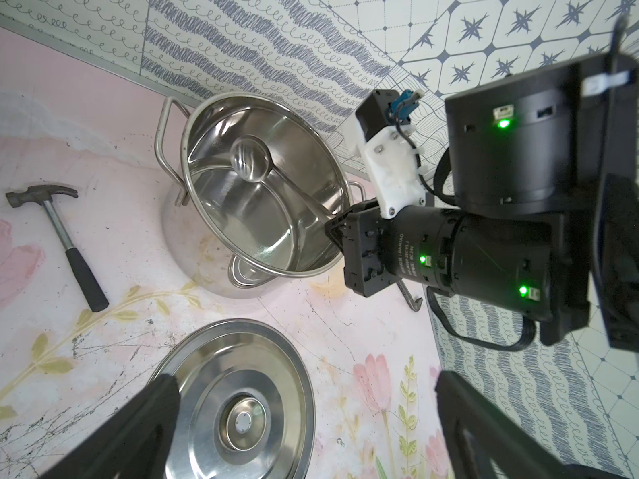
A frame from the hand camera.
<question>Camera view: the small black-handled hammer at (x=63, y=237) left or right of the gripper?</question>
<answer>left</answer>
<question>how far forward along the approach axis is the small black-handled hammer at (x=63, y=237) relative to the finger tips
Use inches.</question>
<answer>about 9.4 inches</answer>
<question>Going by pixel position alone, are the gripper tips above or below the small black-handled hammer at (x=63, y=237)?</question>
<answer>below</answer>
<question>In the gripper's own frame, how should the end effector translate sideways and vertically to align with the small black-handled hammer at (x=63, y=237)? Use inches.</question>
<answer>left by 12.0 inches, down by 2.7 inches</answer>
